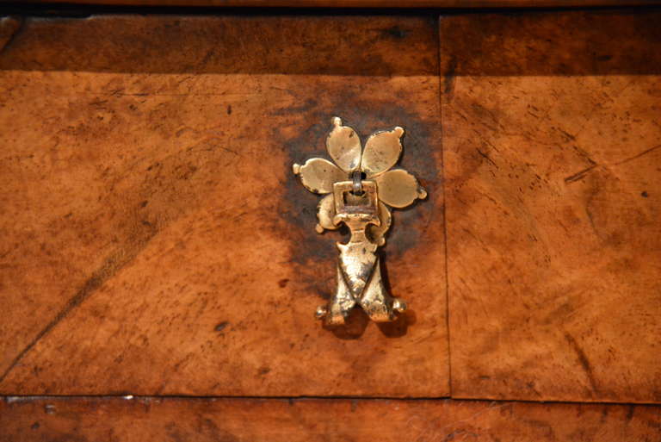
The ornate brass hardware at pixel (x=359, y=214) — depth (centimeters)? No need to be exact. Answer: It's 29 centimeters away.
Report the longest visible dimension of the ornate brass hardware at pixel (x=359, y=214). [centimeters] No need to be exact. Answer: My estimate is 6 centimeters.
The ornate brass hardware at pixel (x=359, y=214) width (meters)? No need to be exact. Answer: Something like 0.03 meters.
